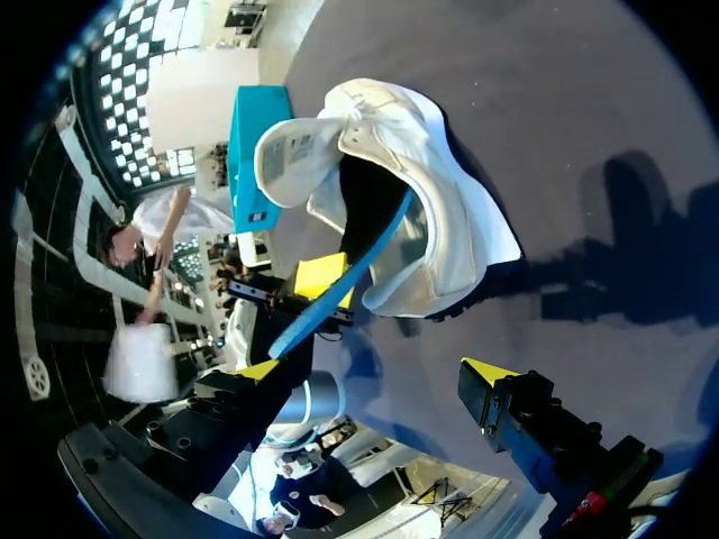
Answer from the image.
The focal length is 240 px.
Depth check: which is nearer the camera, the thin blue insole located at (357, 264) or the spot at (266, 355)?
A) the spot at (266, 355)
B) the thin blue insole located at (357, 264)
B
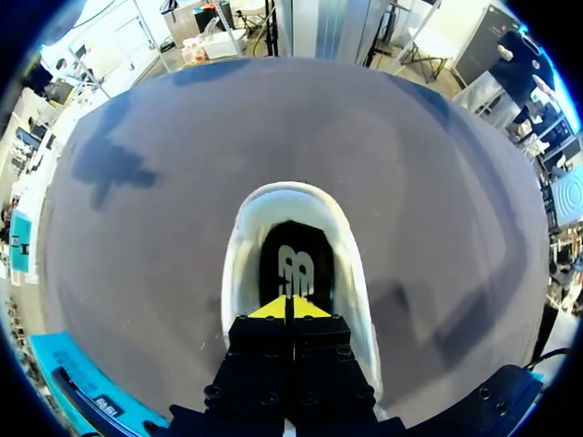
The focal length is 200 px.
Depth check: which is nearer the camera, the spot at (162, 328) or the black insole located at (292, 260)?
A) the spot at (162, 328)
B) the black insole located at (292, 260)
B
